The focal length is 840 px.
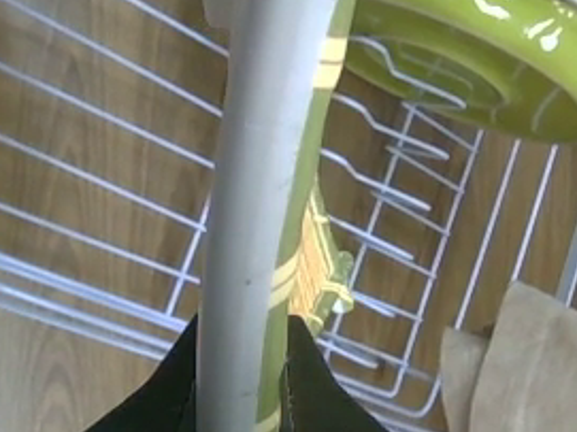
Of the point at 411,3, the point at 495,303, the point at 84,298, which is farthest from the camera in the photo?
the point at 495,303

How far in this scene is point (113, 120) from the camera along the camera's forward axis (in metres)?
0.43

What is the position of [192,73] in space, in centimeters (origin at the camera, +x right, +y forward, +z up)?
(-5.3, 45.9, 7.8)

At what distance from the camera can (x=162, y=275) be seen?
45.7 centimetres

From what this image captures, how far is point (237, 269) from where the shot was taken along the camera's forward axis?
0.275 feet

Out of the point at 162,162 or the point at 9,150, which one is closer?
the point at 9,150

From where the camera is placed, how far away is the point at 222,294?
0.09 meters

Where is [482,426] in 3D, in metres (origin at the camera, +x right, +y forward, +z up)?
(0.078, 0.338, -0.085)

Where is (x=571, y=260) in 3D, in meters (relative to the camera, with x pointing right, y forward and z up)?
(0.163, 0.483, -0.026)

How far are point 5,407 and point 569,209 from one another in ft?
1.44

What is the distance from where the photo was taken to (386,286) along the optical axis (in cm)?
54.3

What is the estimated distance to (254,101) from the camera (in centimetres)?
7.7

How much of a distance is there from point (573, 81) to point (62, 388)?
29.0 centimetres

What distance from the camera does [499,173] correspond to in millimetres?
597

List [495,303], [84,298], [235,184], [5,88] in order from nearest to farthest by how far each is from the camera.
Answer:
[235,184]
[5,88]
[84,298]
[495,303]

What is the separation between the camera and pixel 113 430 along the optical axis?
91mm

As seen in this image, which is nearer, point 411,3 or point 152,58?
point 411,3

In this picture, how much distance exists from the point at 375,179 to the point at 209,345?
1.479 feet

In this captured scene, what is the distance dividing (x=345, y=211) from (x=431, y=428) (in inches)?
6.71

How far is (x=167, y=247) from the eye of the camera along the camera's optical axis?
0.46m

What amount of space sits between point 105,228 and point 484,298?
0.29 metres

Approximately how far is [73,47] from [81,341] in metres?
0.15

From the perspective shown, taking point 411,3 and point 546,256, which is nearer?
point 411,3
